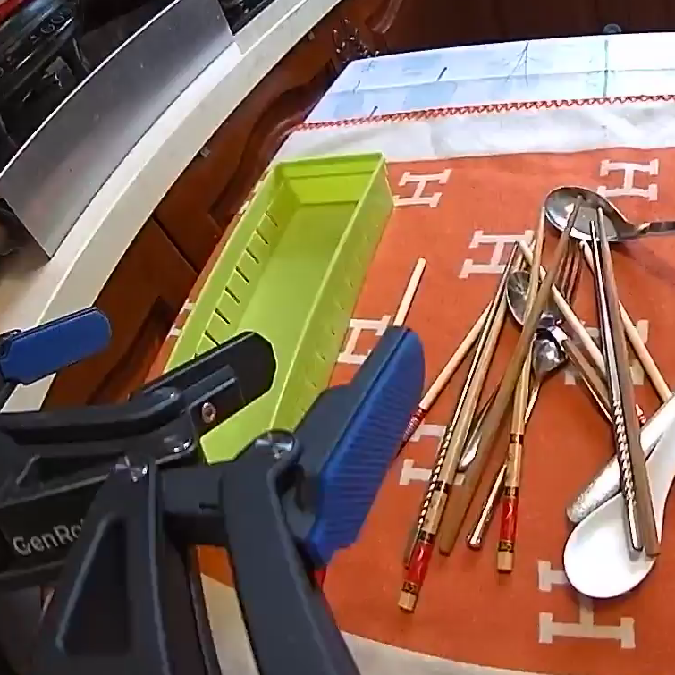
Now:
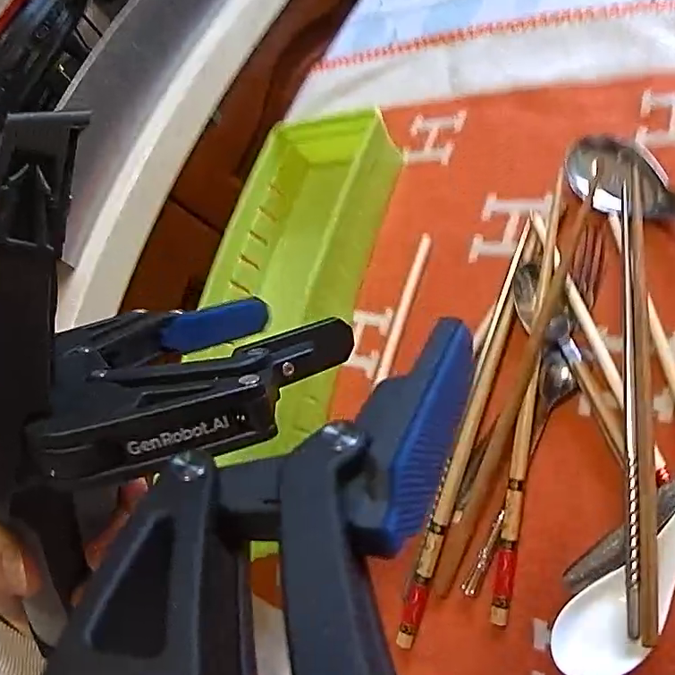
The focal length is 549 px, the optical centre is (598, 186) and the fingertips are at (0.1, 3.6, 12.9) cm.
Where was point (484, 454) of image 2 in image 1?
[485, 419]
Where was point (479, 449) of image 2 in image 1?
[480, 415]
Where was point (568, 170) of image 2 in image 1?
[547, 211]
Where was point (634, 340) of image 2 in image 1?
[611, 328]
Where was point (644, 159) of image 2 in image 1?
[607, 205]
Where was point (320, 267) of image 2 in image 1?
[328, 279]
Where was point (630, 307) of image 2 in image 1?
[605, 305]
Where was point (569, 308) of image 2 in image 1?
[554, 308]
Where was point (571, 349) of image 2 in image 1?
[560, 335]
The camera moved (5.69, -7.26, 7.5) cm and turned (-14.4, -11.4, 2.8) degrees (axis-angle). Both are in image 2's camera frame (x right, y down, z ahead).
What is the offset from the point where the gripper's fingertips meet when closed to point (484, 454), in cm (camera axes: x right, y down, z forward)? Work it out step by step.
Same point in image 1: (485, 419)
Lens distortion: significant, but it mostly cancels in the depth
Corrected for the turn = (485, 419) rotated by (14.4, 11.4, -2.8) degrees = (607, 268)
Disparity in y = 268 - 454 = -186 px
Pixels from centre = 268 - 186 = 82 px
Depth = (focal length × move down - pixels from centre × move ahead) / disparity = (549 × (-7.26) - 82 × 7.5) / (-186) = (-3985.74 - 615) / (-186) = -4600.74 / (-186) = 24.7 cm
Right of the camera ≈ -5.7 cm
Down from the camera ≈ 13.4 cm
Offset = (right, down, depth) - fingertips = (-5.7, 13.4, 24.7) - (0.1, 3.6, 12.9) = (-5.8, 9.8, 11.8) cm
Between the fingers? no
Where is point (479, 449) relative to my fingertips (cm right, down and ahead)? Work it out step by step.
Same point in image 1: (480, 415)
Lens distortion: significant, but it mostly cancels in the depth
Corrected for the turn = (480, 415) rotated by (14.4, 11.4, -2.8) degrees = (603, 265)
Disparity in y = 265 - 449 = -184 px
Pixels from centre = 265 - 186 = 79 px
Depth = (focal length × move down - pixels from centre × move ahead) / disparity = (549 × (-7.26) - 79 × 7.5) / (-184) = (-3985.74 - 592.5) / (-184) = -4578.24 / (-184) = 24.9 cm
Right of the camera ≈ -6.0 cm
Down from the camera ≈ 13.3 cm
Offset = (right, down, depth) - fingertips = (-6.0, 13.3, 24.9) - (0.1, 3.6, 12.9) = (-6.1, 9.7, 12.0) cm
Between the fingers? no
